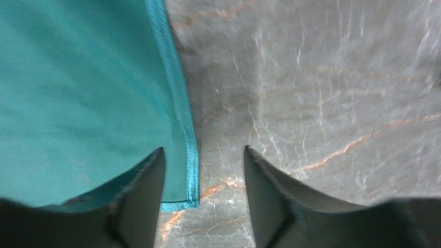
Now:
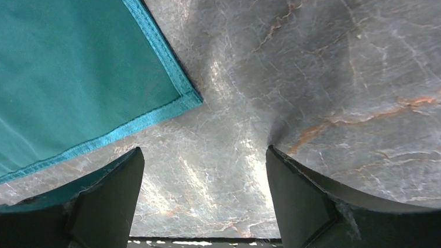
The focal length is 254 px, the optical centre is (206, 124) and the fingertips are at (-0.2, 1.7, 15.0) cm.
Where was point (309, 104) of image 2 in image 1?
[216, 170]
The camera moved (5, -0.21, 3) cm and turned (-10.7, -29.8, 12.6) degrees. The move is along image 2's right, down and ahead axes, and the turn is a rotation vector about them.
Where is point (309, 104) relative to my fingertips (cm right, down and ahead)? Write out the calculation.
In image 1: (216, 170)
Lens distortion: small
With the camera's turn undone = (216, 170) rotated by (10.7, 29.8, -12.6) degrees = (369, 105)
Shift in x = 369 - 309 = 60 px
Pixels from centre = 369 - 206 = 163 px
Depth = (focal length * move right - pixels from centre * move ahead) / shift = (254 * 5 - 163 * 3) / 60 = (1270 - 489) / 60 = 781 / 60 = 13.0 cm
Right of the camera = (x - centre x) * depth / focal length = (309 - 206) * 13.0 / 254 = 5.3 cm
Down from the camera = (y - centre y) * depth / focal length = (104 - 124) * 13.0 / 254 = -1.0 cm
Offset = (right, down, depth) - fingertips = (5.3, -1.0, 13.0) - (-0.2, 1.7, 15.0) = (5.5, -2.7, -2.0) cm
Between the fingers? no
